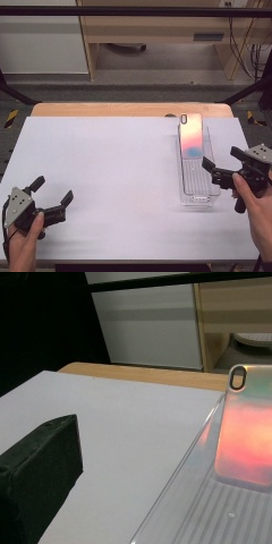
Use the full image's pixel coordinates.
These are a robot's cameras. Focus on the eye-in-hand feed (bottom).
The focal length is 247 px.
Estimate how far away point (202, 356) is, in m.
1.62
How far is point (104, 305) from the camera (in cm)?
168.1
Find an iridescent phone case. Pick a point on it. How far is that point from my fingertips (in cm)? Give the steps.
Where the fingertips would meet: at (192, 422), depth ~ 11.2 cm
Iridescent phone case: at (252, 425), depth ~ 29.3 cm
Forward = object depth - fingertip depth = 29.3 - 11.2 = 18.1 cm
Right of the fingertips ~ 8.6 cm
Down from the fingertips ~ 1.5 cm
Straight-line distance = sqrt(forward**2 + right**2 + down**2) = sqrt(18.1**2 + 8.6**2 + 1.5**2) = 20.1 cm
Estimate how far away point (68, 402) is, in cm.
52.2
